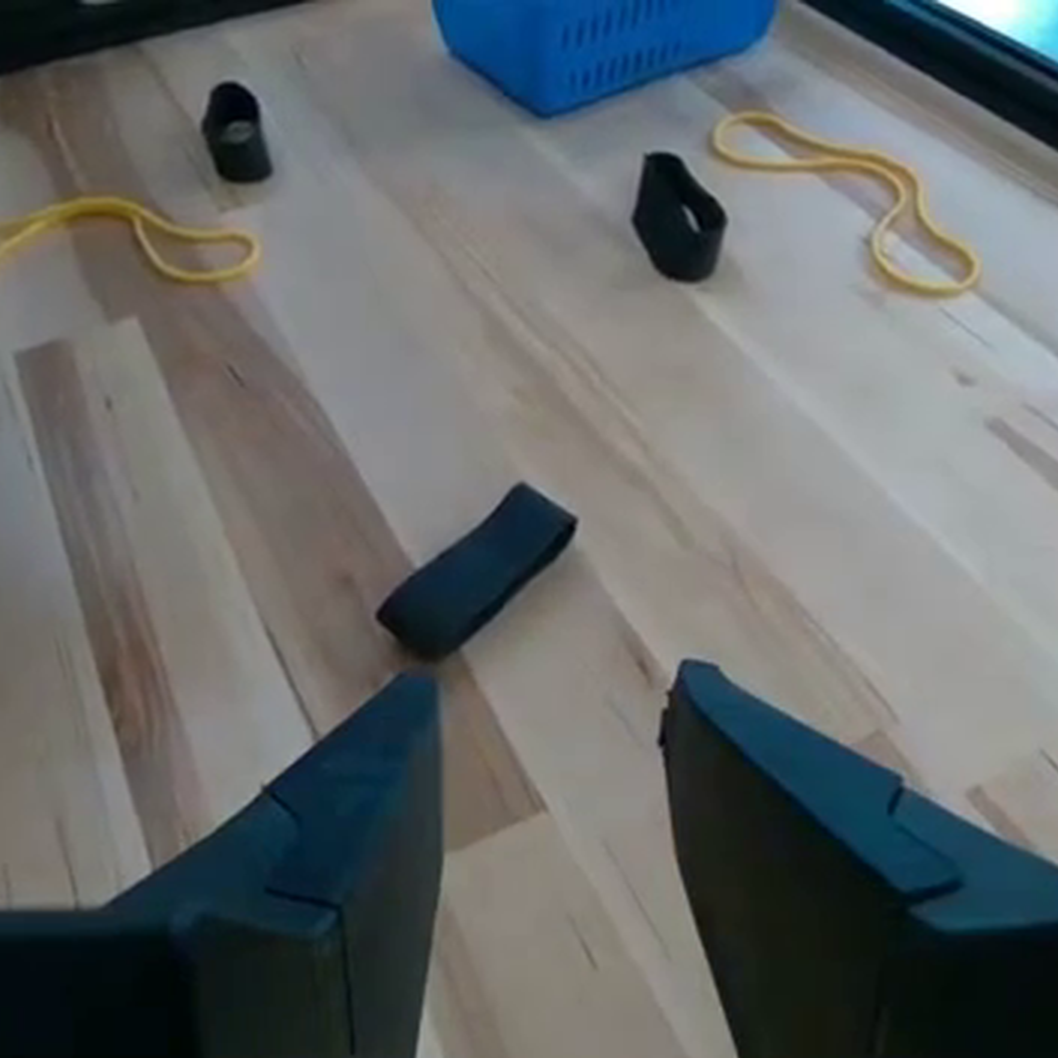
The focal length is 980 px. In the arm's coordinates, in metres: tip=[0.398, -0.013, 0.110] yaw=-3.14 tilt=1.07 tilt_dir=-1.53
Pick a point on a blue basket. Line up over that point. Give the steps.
Blue basket: at (564, 49)
Where the gripper would land: (562, 1004)
Offset right in the picture ≈ 0.022 m
Offset up in the picture ≈ 0.354 m
Picture right, in the arm's axes = (cos(yaw), sin(yaw)) = (cos(-3.14), sin(-3.14)) = (-1.000, -0.002)
Picture up, in the arm's axes = (-sin(yaw), cos(yaw)) = (0.002, -1.000)
Move = offset right × picture right + offset up × picture up = 0.022 × (-1.000, -0.002) + 0.354 × (0.002, -1.000) = (-0.021, -0.354) m
New position = tip + move = (0.398, -0.013) + (-0.021, -0.354) = (0.377, -0.367) m
Length of the move = √((-0.021)² + (-0.354)²) = 0.355 m
Lined up before the move (within 0.02 m)? 0.355 ≥ 0.02, so no
